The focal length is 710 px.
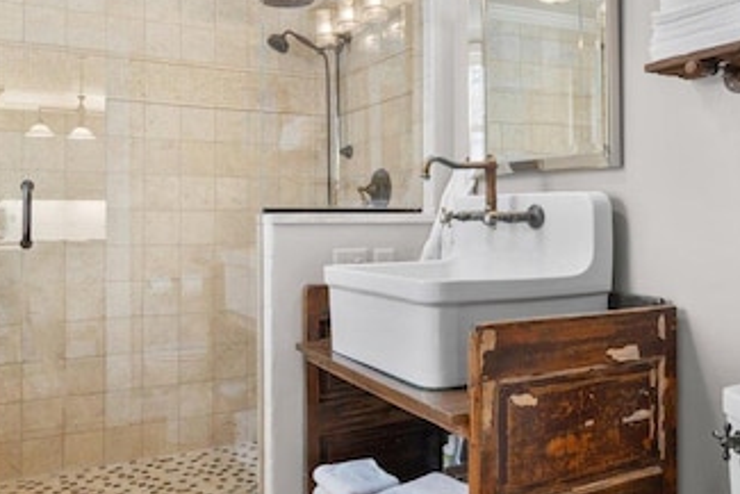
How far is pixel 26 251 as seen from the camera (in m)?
2.22

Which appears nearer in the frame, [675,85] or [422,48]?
[675,85]

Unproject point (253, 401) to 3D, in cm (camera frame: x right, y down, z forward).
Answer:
(-37, 49, 231)

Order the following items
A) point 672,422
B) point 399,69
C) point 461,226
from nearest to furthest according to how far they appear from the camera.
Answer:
point 672,422, point 461,226, point 399,69

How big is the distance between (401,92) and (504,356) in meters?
1.39

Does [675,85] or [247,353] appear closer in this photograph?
[675,85]

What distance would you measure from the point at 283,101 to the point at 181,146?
1.41ft

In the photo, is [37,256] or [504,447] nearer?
[504,447]

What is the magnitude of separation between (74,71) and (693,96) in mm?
1888

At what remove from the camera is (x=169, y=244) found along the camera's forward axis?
8.13ft

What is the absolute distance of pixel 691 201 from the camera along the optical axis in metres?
1.63

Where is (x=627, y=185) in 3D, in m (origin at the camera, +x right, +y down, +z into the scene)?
(0.67, -0.16, 1.80)

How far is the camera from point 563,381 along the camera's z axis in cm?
145

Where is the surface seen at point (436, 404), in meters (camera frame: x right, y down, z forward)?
(0.13, 0.31, 1.44)

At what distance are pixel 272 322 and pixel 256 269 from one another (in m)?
0.20

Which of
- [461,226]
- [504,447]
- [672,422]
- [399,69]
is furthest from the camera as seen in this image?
[399,69]

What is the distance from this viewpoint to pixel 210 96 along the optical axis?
8.38ft

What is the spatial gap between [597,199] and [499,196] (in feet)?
1.02

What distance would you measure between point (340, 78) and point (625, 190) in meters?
1.12

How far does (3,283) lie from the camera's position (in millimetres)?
2099

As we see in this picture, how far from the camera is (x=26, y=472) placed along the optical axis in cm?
230

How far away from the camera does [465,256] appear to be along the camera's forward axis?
2112mm

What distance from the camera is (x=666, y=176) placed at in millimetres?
1695
